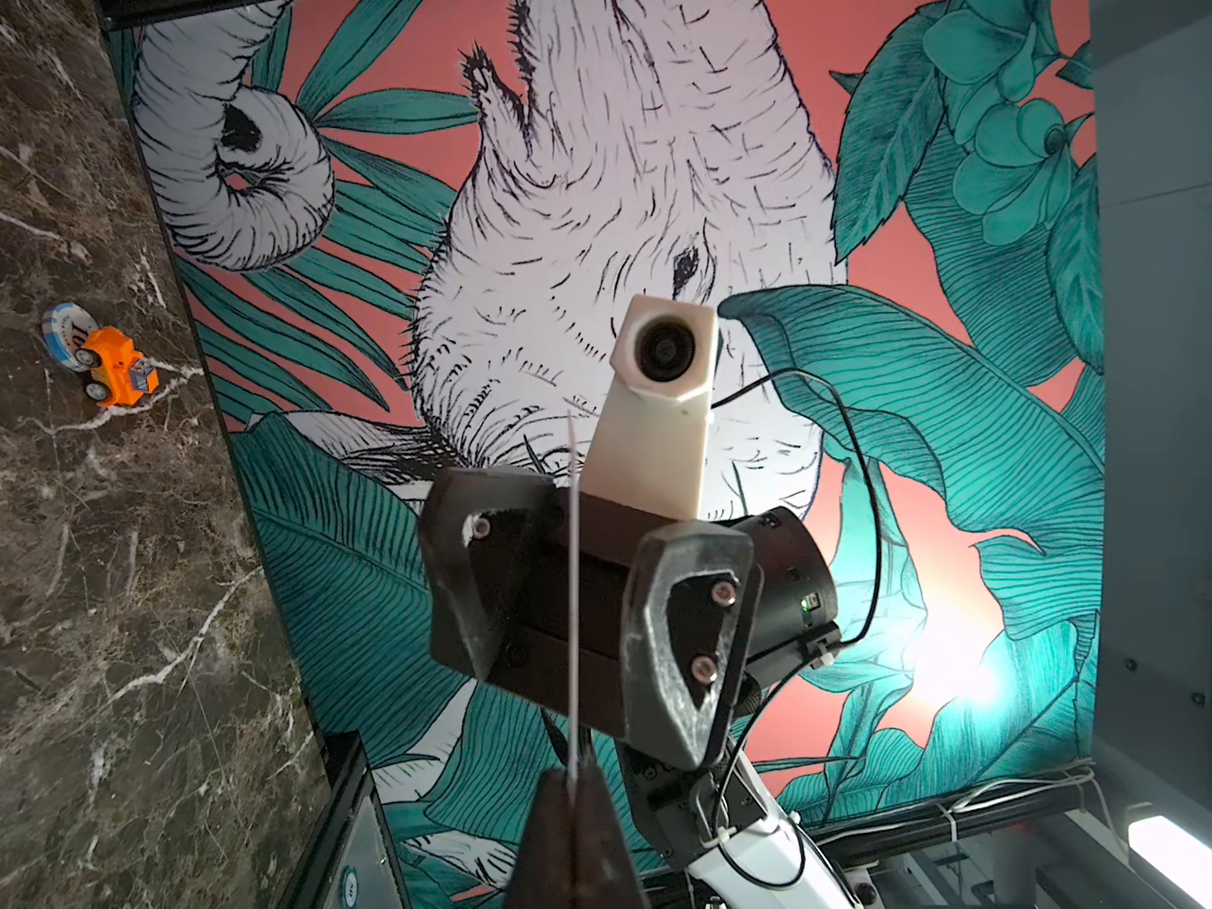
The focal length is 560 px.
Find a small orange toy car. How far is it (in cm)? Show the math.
Location: (125, 380)
Edges: (85, 393), (136, 349)
Apparent size = sqrt((136 - 85)**2 + (393 - 349)**2) = 67 px
Actual size ~ 4.2 cm
Depth = focal length * actual size / apparent size = 560 * 4.2 / 67 = 35.1 cm
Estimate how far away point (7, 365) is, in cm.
31.1
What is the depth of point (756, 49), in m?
0.563
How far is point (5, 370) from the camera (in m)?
0.309
